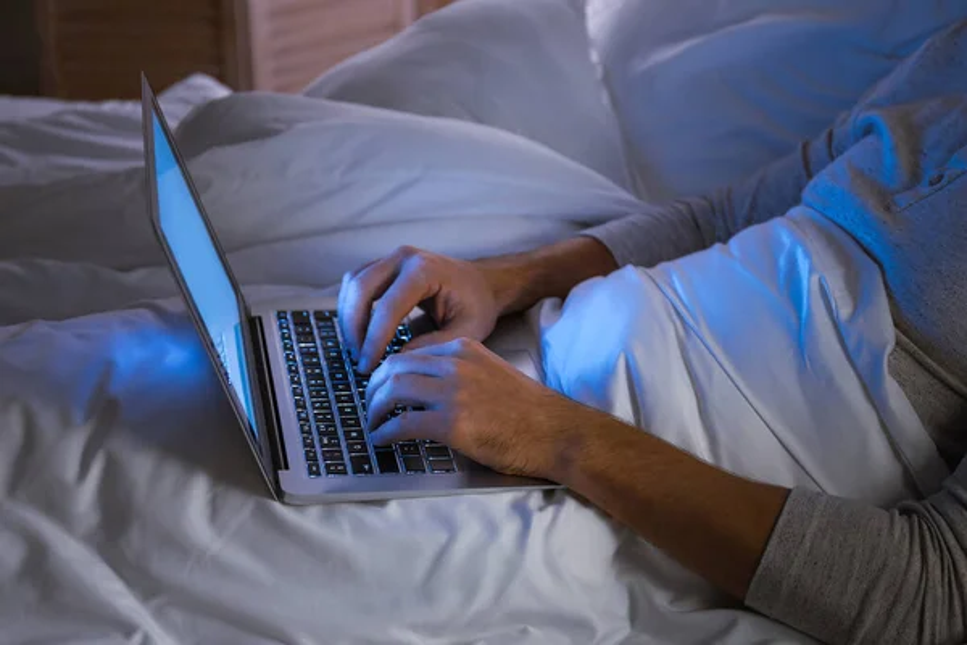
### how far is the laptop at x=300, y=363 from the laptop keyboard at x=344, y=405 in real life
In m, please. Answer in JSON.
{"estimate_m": 0.09}

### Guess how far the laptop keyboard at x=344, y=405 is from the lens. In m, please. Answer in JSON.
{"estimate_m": 1.58}

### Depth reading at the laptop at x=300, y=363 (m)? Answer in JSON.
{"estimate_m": 1.65}

